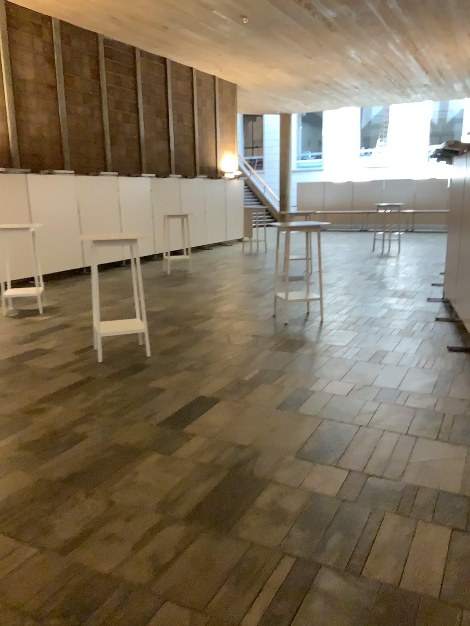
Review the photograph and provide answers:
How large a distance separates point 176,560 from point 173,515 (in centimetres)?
32

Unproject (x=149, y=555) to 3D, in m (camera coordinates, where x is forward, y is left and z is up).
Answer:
(2.30, 0.37, -1.09)

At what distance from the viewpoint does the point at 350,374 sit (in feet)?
14.9

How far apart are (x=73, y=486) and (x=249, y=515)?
3.21ft

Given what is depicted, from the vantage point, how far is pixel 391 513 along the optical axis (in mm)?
2574

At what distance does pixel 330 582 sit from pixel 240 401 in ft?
6.31

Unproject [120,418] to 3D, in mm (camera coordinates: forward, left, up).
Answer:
(3684, 802, -789)

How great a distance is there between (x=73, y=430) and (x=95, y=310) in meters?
1.70

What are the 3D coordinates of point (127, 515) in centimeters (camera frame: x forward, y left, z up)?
(257, 52, -103)

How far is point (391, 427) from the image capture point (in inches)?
138

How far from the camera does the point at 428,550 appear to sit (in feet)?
7.61

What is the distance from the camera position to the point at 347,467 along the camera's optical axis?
301 cm

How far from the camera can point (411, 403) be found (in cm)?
391

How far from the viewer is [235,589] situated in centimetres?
209

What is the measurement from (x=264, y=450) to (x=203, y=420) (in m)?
0.58

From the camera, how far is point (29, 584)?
2.13 meters

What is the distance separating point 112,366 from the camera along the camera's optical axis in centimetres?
474
